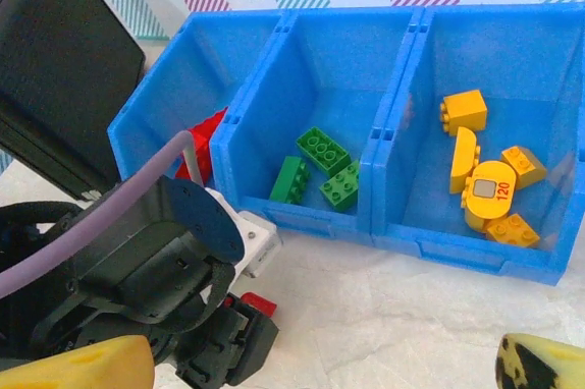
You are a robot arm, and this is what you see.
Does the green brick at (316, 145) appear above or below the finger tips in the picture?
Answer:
above
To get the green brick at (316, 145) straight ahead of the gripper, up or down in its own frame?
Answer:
down
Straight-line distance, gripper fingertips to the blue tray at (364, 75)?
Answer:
0.443 m
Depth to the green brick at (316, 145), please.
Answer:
0.463 m
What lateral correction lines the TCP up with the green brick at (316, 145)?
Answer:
left by 0.004 m
